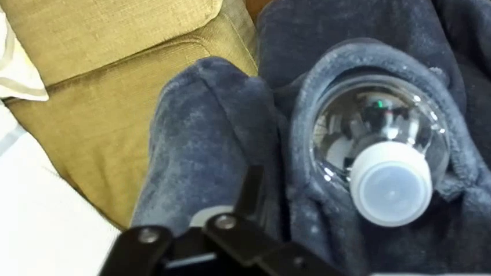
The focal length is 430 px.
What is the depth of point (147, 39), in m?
0.724
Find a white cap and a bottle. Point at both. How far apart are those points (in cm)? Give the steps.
White cap: at (390, 173), depth ~ 14.3 cm
Bottle: at (357, 164), depth ~ 14.8 cm
Offset in the image plane ~ 1.1 cm
Depth offset = 14.8 - 14.3 = 0.5 cm
Distance = sqrt(offset in the image plane**2 + depth offset**2) = sqrt(1.1**2 + 0.5**2) = 1.2 cm
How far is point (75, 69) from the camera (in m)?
0.750
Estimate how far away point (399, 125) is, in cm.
17.6
